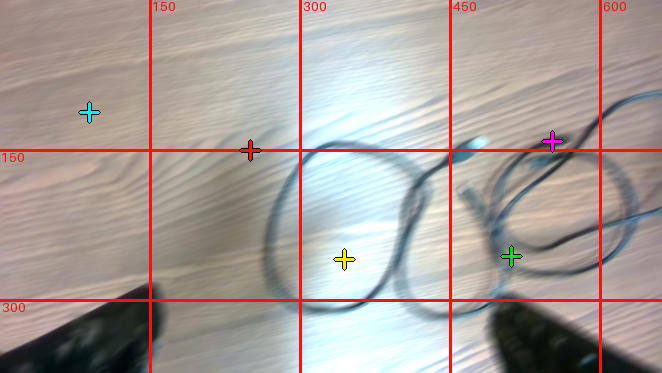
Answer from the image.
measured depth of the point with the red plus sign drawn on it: 35.3 cm
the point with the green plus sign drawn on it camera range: 38.5 cm
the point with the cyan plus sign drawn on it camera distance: 33.7 cm
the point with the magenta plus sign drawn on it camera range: 37.9 cm
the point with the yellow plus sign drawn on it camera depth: 36.7 cm
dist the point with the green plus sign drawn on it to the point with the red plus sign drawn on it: 31.6 cm
